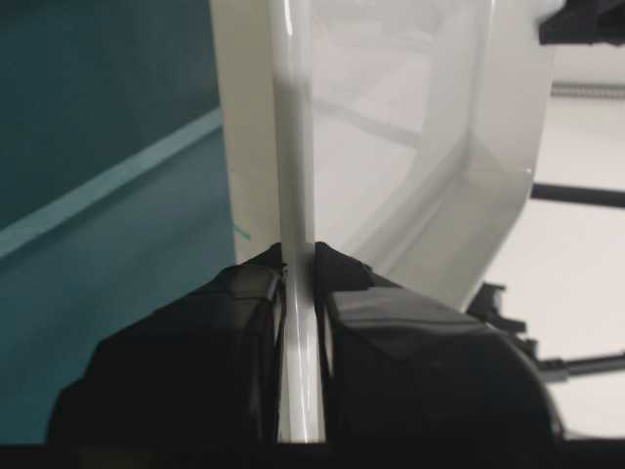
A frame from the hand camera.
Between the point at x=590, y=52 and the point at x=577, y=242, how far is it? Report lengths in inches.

~15.7 in

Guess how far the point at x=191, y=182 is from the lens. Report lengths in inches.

~13.3 in

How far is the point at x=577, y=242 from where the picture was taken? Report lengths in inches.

~51.9 in

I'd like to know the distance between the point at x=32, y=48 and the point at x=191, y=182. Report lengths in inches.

~4.4 in

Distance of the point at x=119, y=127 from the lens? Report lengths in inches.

~11.6 in

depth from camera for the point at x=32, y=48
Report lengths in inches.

~10.0 in

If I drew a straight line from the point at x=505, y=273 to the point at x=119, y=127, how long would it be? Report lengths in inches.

~50.6 in

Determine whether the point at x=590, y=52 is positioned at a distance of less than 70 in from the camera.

Yep

